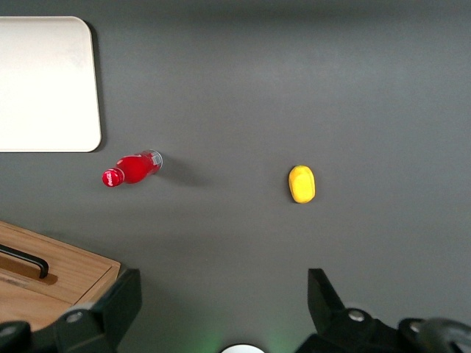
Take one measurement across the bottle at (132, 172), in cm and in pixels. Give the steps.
True span ~ 5.0 cm
Opposite edges: (128, 156), (136, 183)
Span in pixels = sqrt((136 - 128)**2 + (183 - 156)**2) = 28 px
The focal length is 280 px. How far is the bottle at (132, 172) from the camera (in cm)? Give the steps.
Distance from the camera = focal length * true span / span in pixels = 280 * 5.0 / 28 = 50.0 cm
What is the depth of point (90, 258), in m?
0.635
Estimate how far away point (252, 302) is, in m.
0.675
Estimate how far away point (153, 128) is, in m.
0.597
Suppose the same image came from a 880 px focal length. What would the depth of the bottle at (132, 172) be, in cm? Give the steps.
Distance from the camera = focal length * true span / span in pixels = 880 * 5.0 / 28 = 157.1 cm
